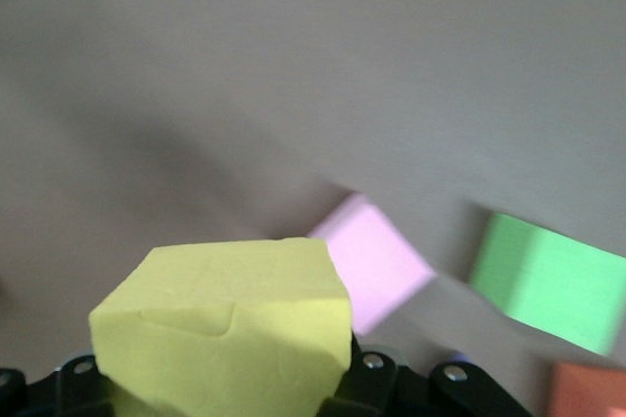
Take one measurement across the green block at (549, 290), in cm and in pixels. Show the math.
Actual span: about 5.7 cm
Endpoints: (536, 327), (568, 238)
Span in the image = sqrt((568 - 536)^2 + (327 - 238)^2) = 95 px
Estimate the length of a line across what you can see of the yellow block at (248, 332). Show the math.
Actual span: about 6.3 cm
Endpoints: (91, 332), (350, 332)
Span in the image = 350 - 91 = 259 px
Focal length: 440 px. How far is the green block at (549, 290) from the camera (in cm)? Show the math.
Distance = focal length * actual span / span in the image = 440 * 5.7 / 95 = 26.4 cm
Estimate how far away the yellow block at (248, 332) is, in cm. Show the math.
Distance = focal length * actual span / span in the image = 440 * 6.3 / 259 = 10.7 cm
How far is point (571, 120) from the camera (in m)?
0.311
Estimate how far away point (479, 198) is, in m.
0.319
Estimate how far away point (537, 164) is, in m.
0.315
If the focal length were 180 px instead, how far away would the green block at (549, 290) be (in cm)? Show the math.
Distance = focal length * actual span / span in the image = 180 * 5.7 / 95 = 10.8 cm
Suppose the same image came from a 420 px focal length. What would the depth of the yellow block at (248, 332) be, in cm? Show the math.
Distance = focal length * actual span / span in the image = 420 * 6.3 / 259 = 10.2 cm
